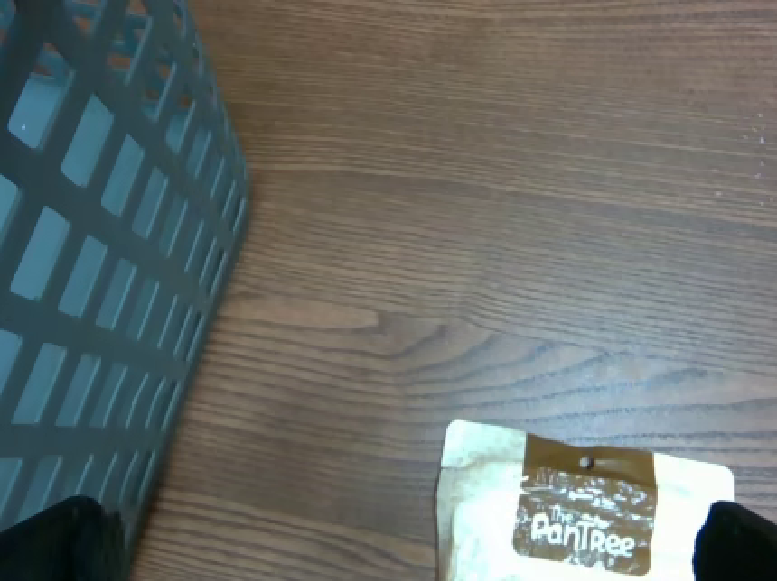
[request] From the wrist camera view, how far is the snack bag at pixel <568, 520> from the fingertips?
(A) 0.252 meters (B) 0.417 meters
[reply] (A)
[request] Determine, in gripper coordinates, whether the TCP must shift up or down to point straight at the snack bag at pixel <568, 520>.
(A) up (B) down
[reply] (B)
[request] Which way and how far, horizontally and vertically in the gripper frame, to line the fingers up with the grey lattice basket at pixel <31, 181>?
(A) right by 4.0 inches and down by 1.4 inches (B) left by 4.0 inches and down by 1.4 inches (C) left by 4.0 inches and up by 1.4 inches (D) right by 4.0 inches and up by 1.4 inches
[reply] (C)
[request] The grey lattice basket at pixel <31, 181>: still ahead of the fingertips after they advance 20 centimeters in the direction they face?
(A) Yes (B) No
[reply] (B)
